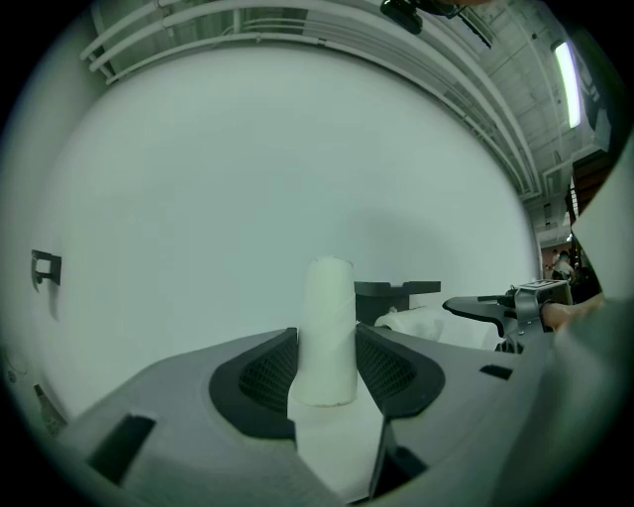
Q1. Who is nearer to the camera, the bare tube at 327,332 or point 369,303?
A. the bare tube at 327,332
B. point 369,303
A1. A

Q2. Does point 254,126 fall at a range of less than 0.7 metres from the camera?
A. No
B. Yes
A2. B

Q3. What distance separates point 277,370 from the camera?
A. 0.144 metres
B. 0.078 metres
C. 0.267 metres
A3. B

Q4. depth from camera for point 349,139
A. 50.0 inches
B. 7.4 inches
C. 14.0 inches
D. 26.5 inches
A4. C

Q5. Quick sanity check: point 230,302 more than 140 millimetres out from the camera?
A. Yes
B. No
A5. A

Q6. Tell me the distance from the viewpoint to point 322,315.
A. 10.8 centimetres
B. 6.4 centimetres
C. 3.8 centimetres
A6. A

